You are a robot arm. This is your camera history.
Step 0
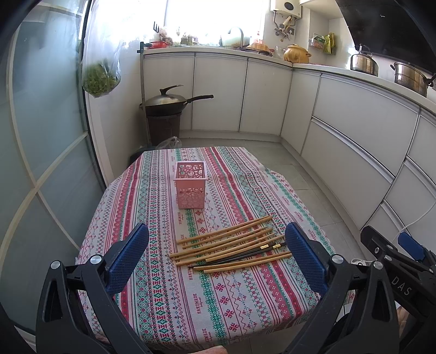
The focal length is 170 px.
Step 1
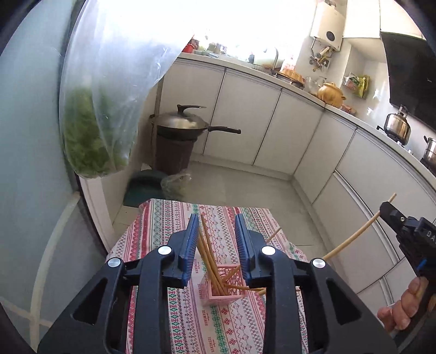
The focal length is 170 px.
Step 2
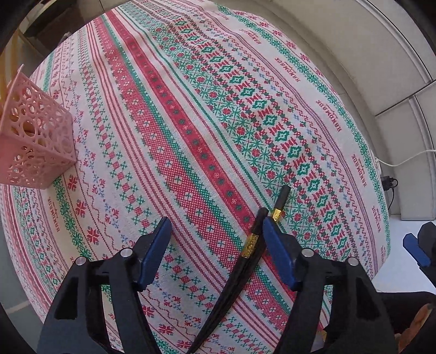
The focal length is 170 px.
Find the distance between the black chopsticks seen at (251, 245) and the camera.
I'd say 11.9 cm.
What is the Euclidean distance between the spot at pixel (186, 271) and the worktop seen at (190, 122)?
About 12.1 cm, straight-line.
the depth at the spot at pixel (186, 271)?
Approximately 11.7 cm.
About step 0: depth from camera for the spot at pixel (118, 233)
Roughly 33.4 cm.
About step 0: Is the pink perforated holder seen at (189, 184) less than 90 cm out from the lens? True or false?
True.
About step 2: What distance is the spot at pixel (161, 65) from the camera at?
Estimated at 13.9 cm.
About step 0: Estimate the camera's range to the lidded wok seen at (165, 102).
Roughly 91.7 cm from the viewpoint.
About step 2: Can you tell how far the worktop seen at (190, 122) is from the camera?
Looks like 13.3 cm.
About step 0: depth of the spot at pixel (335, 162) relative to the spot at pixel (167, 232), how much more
I'd say 43.0 cm.
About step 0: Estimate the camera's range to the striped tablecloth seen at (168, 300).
Estimated at 23.2 cm.
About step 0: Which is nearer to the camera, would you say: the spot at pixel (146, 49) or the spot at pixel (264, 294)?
Pretty sure it's the spot at pixel (264, 294).
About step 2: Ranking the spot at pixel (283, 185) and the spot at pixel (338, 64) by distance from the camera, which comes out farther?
The spot at pixel (338, 64) is the more distant one.
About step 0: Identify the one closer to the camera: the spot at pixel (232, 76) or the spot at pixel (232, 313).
The spot at pixel (232, 313) is in front.
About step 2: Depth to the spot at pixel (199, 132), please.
It's 13.2 cm away.
